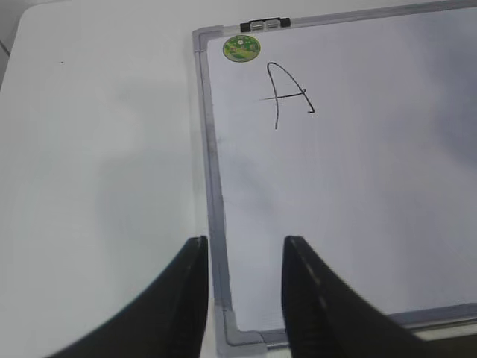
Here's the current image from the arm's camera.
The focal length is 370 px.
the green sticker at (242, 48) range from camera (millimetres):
554
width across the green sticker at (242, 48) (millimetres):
56
